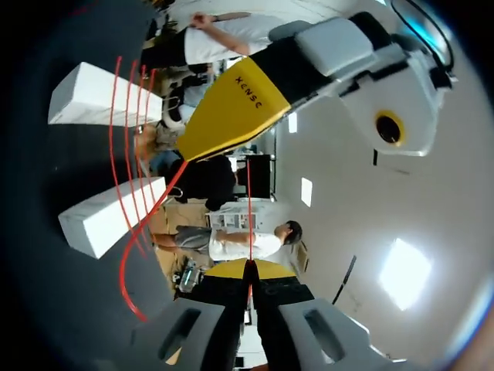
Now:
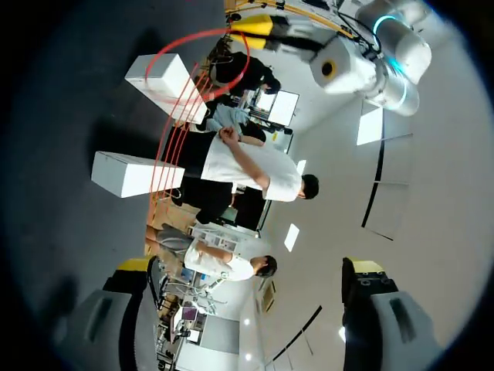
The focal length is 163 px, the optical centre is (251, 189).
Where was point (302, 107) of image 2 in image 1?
hidden
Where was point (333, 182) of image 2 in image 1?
[331, 126]
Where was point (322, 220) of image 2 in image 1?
[331, 167]
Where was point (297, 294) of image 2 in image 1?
[329, 248]
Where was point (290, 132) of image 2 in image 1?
hidden
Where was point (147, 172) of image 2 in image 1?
[113, 212]
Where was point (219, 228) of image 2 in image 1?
[234, 205]
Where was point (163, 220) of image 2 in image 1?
[176, 221]
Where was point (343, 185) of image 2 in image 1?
[342, 126]
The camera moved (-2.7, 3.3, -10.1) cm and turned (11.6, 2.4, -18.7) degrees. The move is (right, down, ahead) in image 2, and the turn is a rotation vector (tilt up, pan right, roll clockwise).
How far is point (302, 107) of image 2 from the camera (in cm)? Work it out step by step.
Match in image 1: hidden, so can't triangulate
Estimated depth ≈ 379.0 cm
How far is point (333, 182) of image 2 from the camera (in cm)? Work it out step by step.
Match in image 1: (331, 126)
Lens distortion: too large to triangulate
Estimated depth ≈ 273.3 cm
